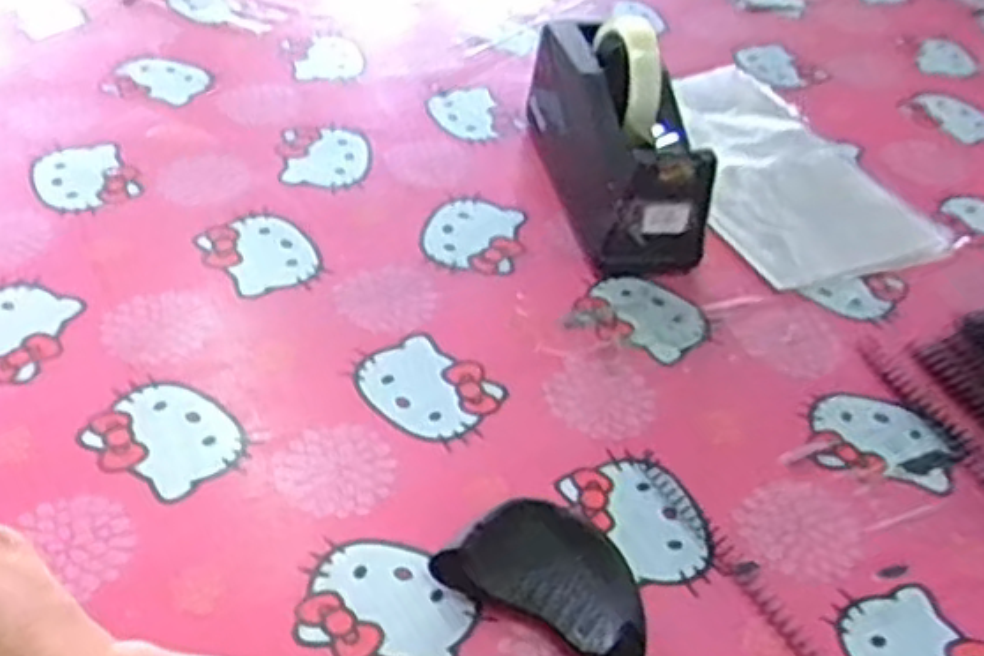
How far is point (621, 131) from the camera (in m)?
0.67
